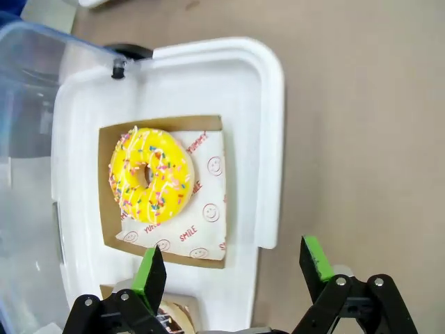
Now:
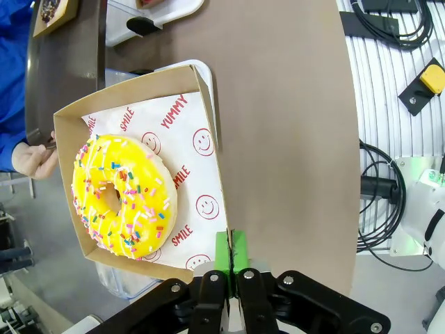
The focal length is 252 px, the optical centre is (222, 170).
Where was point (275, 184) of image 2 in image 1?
hidden
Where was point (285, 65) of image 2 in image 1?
[426, 95]
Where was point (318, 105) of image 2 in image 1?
out of view
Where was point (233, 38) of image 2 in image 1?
[329, 16]
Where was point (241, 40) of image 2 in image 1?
[347, 23]
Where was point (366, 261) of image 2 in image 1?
hidden
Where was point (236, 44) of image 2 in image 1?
[336, 29]
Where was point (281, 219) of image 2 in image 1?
out of view
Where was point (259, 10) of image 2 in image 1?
out of view
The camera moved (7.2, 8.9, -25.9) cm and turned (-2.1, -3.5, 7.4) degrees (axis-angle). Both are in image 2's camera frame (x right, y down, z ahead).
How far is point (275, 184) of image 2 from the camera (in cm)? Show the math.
Match in image 1: hidden, so can't triangulate
Estimated depth ~ 44.9 cm
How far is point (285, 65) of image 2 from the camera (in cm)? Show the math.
Match in image 1: (426, 95)
Lens distortion: too large to triangulate
Estimated depth ~ 41.1 cm
